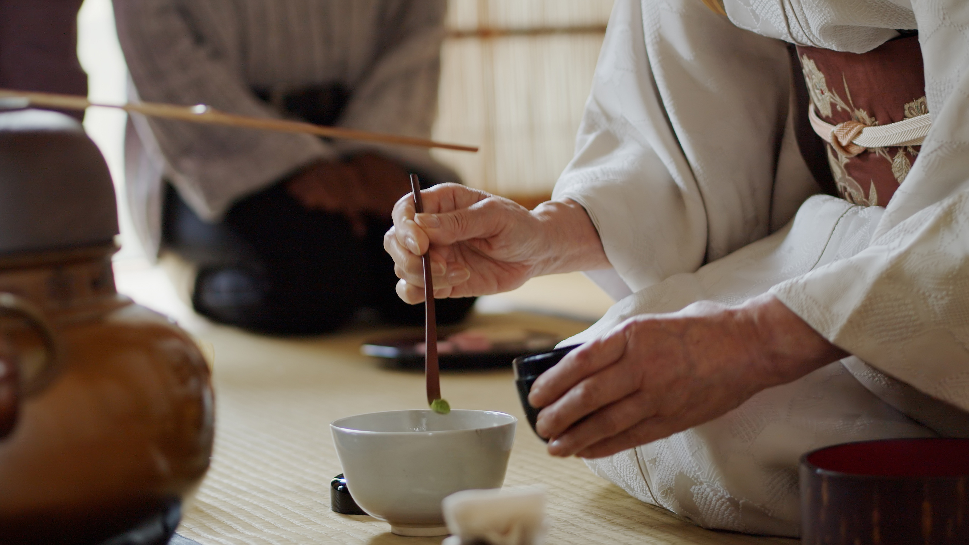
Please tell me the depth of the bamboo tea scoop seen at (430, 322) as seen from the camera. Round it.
Looking through the camera, the bamboo tea scoop seen at (430, 322) is about 1.12 metres away.
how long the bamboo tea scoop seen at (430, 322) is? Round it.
A ruler laid along the bamboo tea scoop seen at (430, 322) would read about 0.18 metres.
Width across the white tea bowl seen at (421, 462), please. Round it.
The span of the white tea bowl seen at (421, 462) from edge to edge is 0.12 metres.
